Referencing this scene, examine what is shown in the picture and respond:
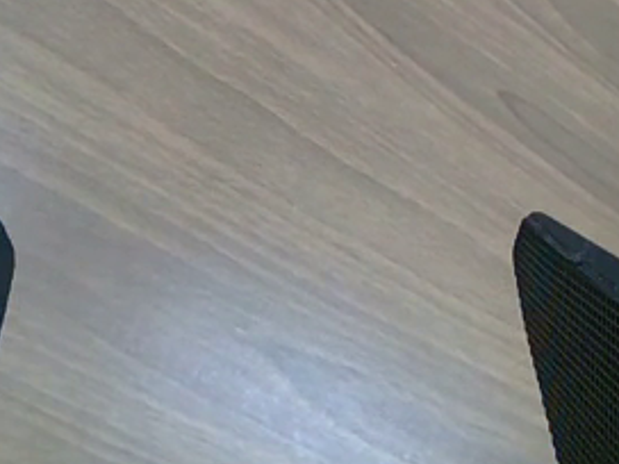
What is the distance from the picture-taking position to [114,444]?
0.990 ft

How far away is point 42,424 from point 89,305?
0.131ft

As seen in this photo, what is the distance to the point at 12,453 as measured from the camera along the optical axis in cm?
28.6

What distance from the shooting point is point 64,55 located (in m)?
0.303

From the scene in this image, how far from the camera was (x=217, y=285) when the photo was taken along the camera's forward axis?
323 millimetres

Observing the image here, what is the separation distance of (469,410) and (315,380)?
7.2cm

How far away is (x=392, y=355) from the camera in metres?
0.355

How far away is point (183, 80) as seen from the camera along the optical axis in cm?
32.3

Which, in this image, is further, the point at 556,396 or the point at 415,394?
the point at 415,394

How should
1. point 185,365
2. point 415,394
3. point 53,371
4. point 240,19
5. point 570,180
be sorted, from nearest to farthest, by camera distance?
point 53,371
point 185,365
point 240,19
point 415,394
point 570,180

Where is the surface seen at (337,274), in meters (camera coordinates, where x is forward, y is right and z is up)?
(0.347, 0.011, -0.016)

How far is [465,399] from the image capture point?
37.0cm

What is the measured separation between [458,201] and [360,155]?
0.164 feet

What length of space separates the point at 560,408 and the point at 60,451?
0.668ft

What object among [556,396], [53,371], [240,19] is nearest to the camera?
[556,396]

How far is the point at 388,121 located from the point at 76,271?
0.458ft

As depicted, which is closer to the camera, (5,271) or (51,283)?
(5,271)

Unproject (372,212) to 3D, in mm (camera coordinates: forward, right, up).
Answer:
(356, 25, 8)

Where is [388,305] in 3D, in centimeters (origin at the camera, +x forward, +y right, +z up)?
(35.6, 3.1, -2.8)

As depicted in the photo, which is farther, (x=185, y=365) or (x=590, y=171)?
(x=590, y=171)

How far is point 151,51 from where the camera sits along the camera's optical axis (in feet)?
1.043

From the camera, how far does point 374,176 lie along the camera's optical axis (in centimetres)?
35.8

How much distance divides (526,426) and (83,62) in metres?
0.232
